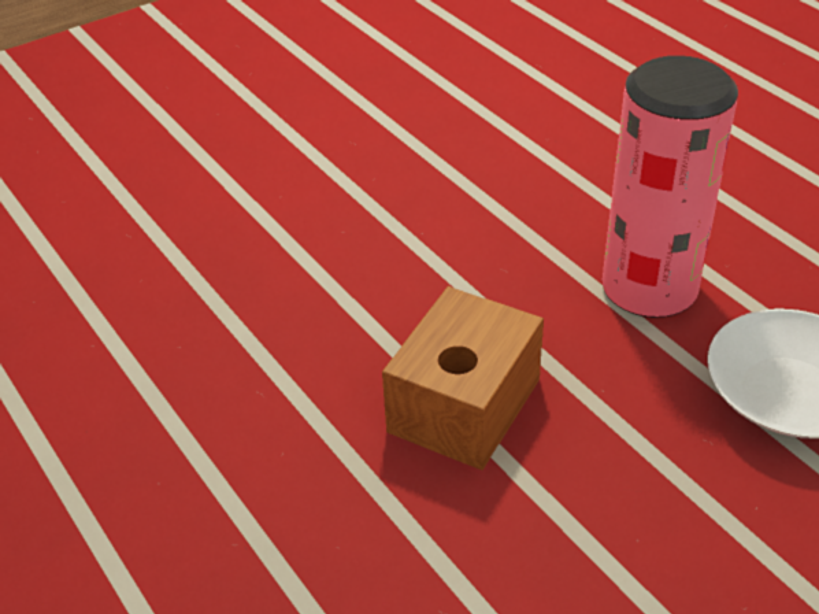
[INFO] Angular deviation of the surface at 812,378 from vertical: 90 degrees
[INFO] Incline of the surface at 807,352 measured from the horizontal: 33 degrees
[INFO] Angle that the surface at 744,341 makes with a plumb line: 51 degrees
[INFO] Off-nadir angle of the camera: 47 degrees
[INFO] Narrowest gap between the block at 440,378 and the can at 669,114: 0.068 meters
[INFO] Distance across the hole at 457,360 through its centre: 0.019 meters
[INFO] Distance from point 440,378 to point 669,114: 0.161 meters
